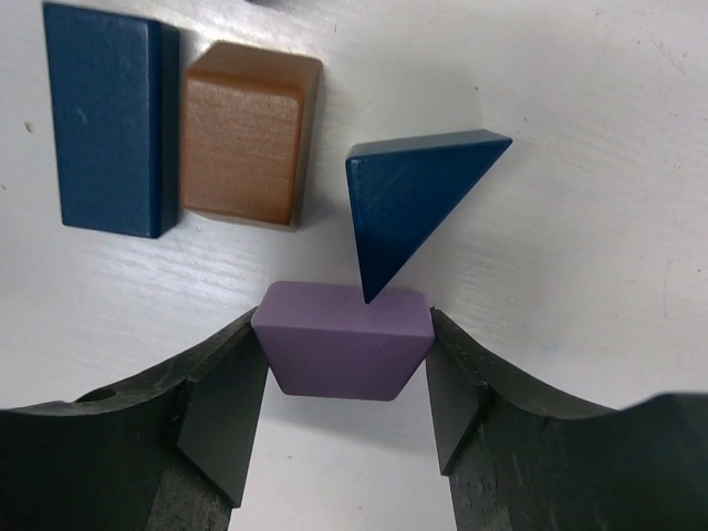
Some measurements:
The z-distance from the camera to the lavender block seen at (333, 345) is 13cm.
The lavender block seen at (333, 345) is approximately 5cm in width.
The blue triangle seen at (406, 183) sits 11cm from the camera.
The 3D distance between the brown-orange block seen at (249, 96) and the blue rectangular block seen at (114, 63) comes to 4cm.
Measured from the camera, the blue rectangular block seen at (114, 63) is 11cm away.
